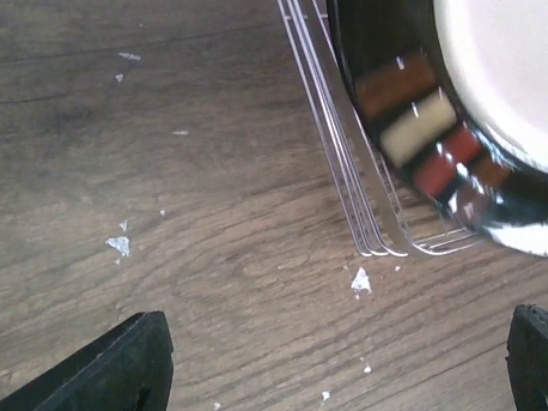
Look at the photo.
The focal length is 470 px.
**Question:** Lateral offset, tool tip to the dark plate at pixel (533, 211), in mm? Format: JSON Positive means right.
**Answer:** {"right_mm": 75}

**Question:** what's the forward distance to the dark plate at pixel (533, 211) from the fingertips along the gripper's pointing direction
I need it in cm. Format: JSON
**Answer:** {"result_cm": 8.5}

